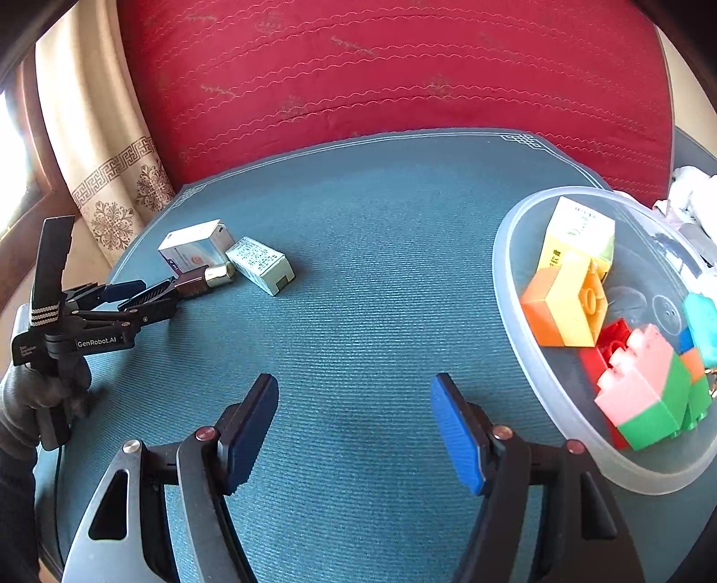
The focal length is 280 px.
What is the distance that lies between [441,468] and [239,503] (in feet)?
0.34

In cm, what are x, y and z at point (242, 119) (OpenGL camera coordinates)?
(-24.5, 41.6, -47.2)

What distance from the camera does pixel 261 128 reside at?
48.9 centimetres

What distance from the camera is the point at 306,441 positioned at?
0.417 feet

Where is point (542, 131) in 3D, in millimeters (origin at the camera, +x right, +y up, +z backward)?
(437, 407, -425)

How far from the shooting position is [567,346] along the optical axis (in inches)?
4.70

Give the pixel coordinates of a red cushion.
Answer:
[403,67]

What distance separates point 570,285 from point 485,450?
0.287ft

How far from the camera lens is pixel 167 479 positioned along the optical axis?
2.28 inches

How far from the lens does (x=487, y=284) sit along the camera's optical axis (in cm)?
16.6

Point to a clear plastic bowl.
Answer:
(515, 314)

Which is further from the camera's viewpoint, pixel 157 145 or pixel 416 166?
pixel 157 145

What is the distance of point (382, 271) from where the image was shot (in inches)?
7.66

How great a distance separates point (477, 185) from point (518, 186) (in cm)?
5.0

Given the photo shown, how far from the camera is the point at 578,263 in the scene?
0.10 metres

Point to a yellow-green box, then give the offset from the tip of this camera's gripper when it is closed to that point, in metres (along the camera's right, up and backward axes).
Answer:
(578,233), offset (0.126, 0.078, 0.017)

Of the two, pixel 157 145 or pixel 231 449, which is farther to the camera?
pixel 157 145

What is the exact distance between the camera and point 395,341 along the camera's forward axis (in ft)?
0.51

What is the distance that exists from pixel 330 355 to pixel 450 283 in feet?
0.30

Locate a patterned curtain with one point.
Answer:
[103,179]

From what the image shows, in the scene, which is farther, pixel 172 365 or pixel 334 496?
pixel 172 365
